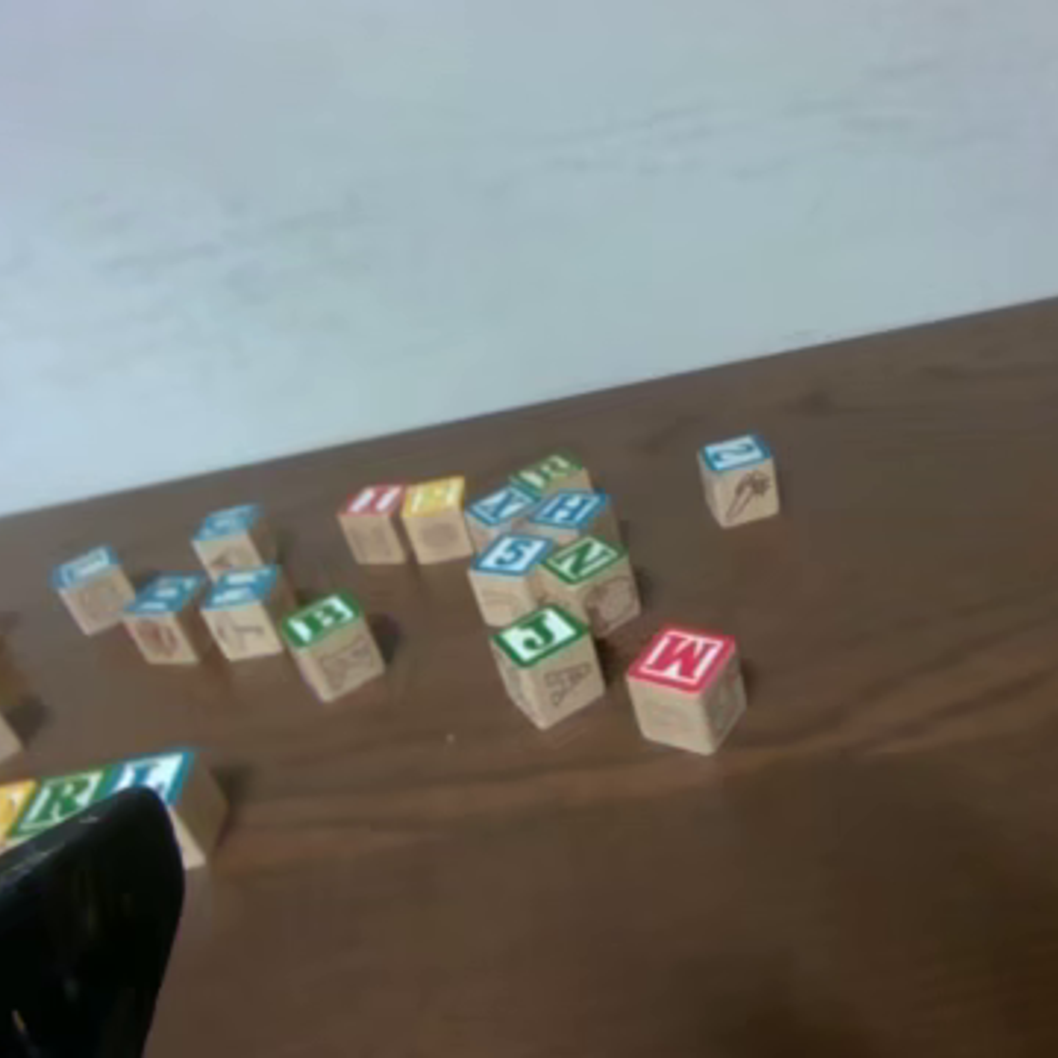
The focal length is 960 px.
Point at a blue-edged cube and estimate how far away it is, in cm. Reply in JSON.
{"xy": [251, 598], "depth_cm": 42.7}
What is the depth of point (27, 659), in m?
0.48
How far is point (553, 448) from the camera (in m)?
0.57
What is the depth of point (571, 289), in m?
0.60
